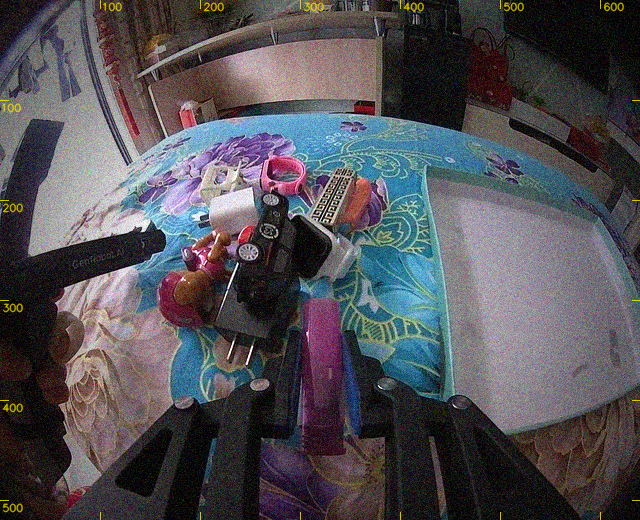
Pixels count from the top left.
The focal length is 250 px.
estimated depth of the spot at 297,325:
0.155 m
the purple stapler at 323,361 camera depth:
0.109 m
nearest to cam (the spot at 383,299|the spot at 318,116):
the spot at 383,299
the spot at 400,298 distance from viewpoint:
0.159 m
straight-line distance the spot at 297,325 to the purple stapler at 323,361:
0.049 m
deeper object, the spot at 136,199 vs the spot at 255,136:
the spot at 255,136
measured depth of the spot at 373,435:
0.063 m
